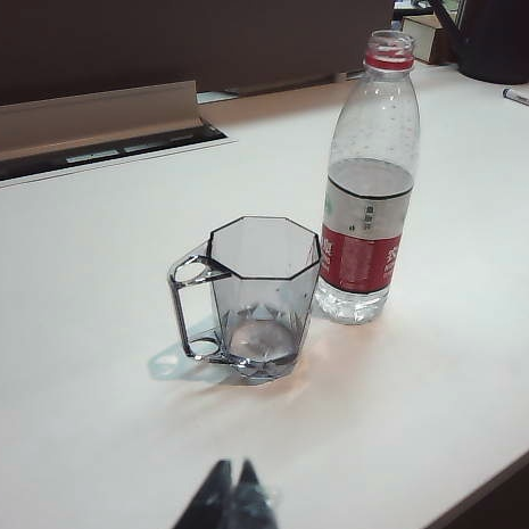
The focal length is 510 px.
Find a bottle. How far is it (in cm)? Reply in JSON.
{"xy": [374, 147], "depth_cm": 35.4}
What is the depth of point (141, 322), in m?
0.43
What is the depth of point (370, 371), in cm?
40.4
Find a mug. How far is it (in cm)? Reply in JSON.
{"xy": [258, 261], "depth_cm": 38.4}
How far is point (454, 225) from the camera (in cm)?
58.5
